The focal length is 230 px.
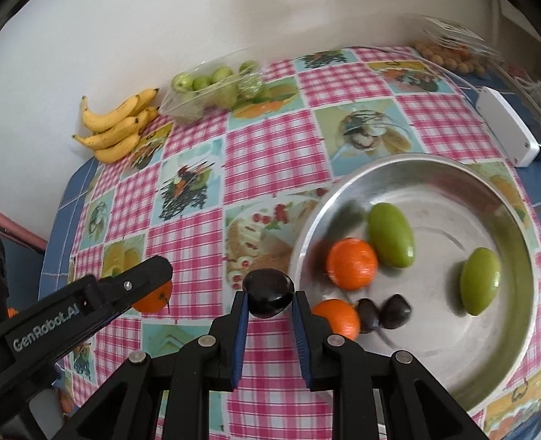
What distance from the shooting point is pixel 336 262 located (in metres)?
0.163

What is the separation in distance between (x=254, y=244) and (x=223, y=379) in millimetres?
167

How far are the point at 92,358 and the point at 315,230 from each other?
15.37 inches

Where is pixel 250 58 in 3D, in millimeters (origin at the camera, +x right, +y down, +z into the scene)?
(-37, -316, 360)

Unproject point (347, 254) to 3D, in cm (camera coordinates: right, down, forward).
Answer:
(5.7, 2.5, 16.0)

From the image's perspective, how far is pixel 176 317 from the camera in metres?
0.219

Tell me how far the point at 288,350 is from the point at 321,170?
0.600 ft

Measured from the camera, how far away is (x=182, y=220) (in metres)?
0.273

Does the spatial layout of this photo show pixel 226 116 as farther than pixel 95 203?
No

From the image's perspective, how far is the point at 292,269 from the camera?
0.169m

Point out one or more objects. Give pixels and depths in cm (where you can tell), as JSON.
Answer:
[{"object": "dark plum", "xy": [269, 292], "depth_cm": 11.7}, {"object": "table", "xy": [269, 159], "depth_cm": 26.9}, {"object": "metal bowl", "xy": [506, 207]}]

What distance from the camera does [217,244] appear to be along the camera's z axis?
0.241 meters

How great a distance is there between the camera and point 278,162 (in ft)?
0.861

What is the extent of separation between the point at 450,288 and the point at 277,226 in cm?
17.9

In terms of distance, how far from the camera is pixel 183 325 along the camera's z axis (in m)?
0.212

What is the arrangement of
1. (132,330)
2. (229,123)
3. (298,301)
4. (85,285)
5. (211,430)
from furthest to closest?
1. (229,123)
2. (132,330)
3. (211,430)
4. (298,301)
5. (85,285)

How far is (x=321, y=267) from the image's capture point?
7.18 inches

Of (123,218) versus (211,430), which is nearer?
(211,430)
